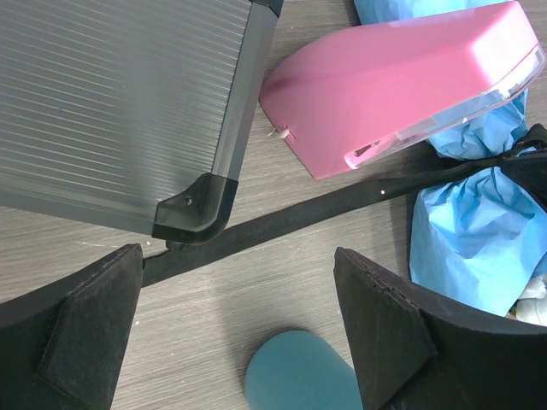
Is the separation between the surface at column 149, row 103 and the camera under 0.091 m?
no
For this photo, is the surface at column 423, row 230 or the surface at column 122, row 155 closer to the camera?
The surface at column 122, row 155 is the nearer one.
Find the distance between the surface at column 462, row 393 and the camera.
About 0.067 m.
From the camera's viewpoint, is the surface at column 126, row 301 closer in than the surface at column 367, row 110?
yes
I want to know how far the surface at column 220, row 249 is from the camera.
It's 0.347 m away.
